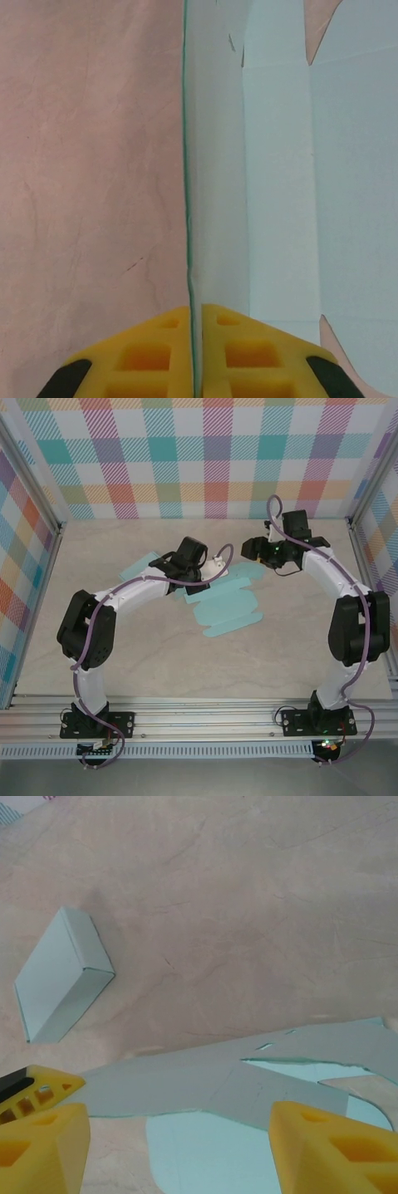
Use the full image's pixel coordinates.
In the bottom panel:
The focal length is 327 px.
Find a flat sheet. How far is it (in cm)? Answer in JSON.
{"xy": [234, 1156], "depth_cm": 26.3}
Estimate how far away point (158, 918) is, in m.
0.343
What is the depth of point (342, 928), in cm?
22.5
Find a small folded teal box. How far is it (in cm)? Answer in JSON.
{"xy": [63, 974], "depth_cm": 37.8}
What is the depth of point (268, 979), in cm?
25.8
